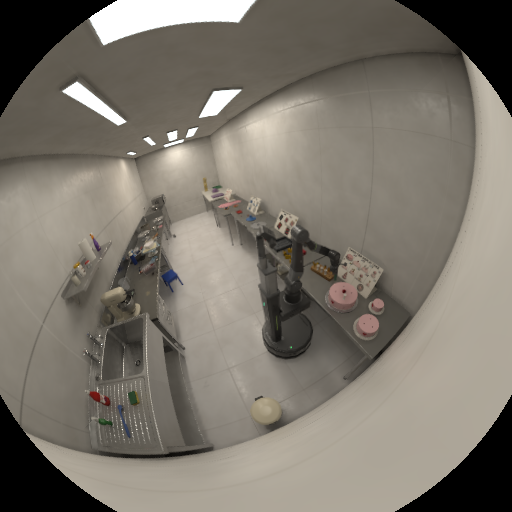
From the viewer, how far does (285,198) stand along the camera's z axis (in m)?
2.406

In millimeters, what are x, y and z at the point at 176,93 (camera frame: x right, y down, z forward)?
(-754, -1542, 1028)

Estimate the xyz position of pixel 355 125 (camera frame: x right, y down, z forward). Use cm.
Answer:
(78.3, -102.7, 95.2)

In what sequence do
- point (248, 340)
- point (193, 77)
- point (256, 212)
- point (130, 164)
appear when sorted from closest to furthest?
point (193, 77)
point (248, 340)
point (256, 212)
point (130, 164)

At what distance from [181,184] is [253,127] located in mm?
3883

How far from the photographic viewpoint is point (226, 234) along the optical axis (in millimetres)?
4327

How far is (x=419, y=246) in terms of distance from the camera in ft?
2.861

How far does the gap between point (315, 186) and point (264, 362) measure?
2.017 m

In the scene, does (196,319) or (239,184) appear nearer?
(196,319)

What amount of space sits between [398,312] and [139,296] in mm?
2679

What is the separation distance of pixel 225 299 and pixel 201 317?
45.9 cm

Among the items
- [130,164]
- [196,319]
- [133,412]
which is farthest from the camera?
[130,164]

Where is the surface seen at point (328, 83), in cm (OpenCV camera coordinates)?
(62.5, -148.6, 88.9)

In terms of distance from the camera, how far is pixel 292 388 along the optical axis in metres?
1.397

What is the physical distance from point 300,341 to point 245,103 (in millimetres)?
3221

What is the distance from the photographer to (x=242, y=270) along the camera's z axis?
10.111 ft

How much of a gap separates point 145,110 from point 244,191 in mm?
2868

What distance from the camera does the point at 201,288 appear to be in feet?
9.299

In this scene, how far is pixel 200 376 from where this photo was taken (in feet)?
5.252

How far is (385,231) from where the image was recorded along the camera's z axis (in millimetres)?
1140

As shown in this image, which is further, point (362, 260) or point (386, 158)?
point (362, 260)

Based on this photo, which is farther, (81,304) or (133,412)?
(81,304)

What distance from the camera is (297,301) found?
140.9cm
